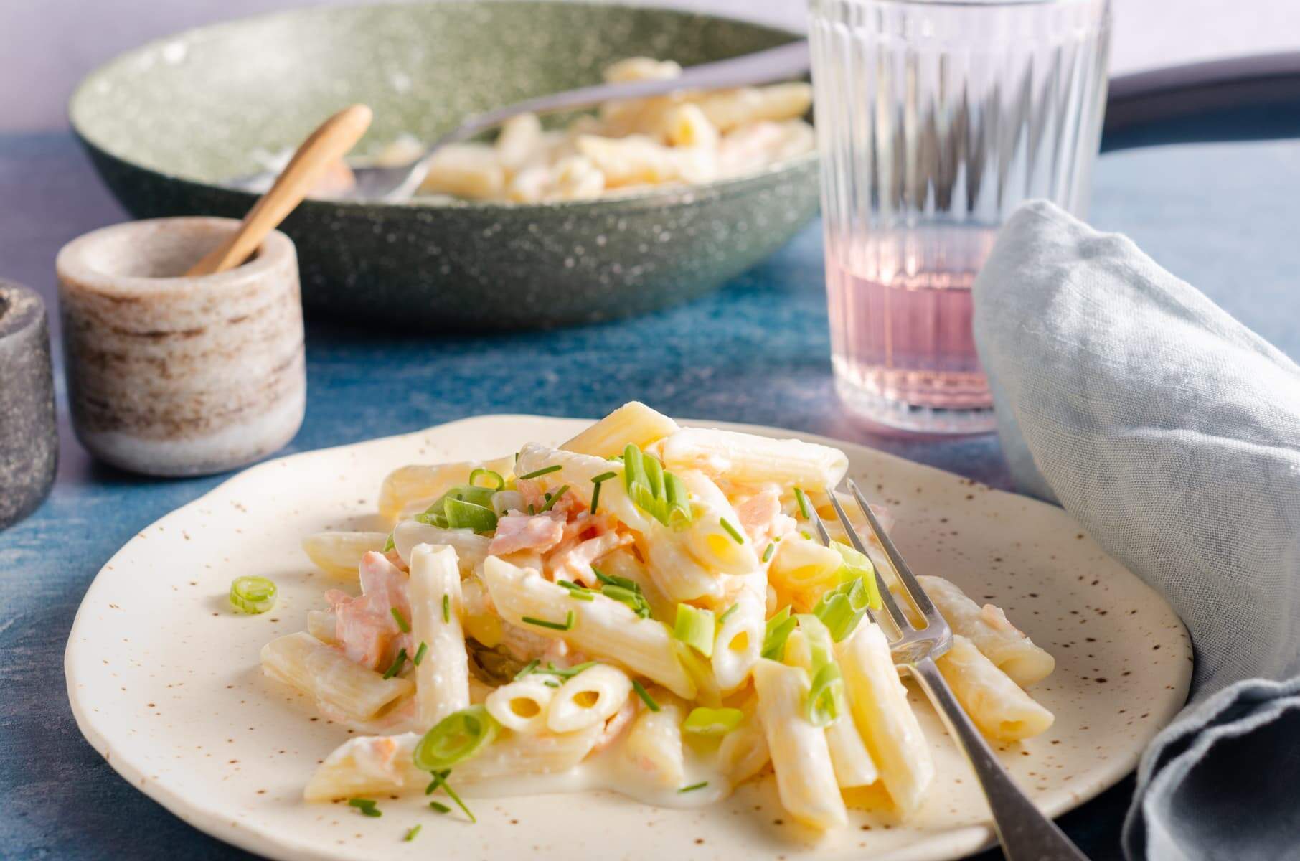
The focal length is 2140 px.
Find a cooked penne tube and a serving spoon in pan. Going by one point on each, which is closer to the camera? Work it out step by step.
Cooked penne tube: pixel (404, 775), depth ≈ 41.7 cm
Serving spoon in pan: pixel (555, 103), depth ≈ 71.9 cm
Depths: 41.7 < 71.9
Answer: cooked penne tube
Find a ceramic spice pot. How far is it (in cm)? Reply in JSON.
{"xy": [181, 347], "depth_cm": 54.9}
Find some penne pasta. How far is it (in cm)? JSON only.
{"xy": [438, 633], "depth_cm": 44.2}
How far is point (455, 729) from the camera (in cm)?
41.8
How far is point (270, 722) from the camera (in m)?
0.443
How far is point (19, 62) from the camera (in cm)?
91.2
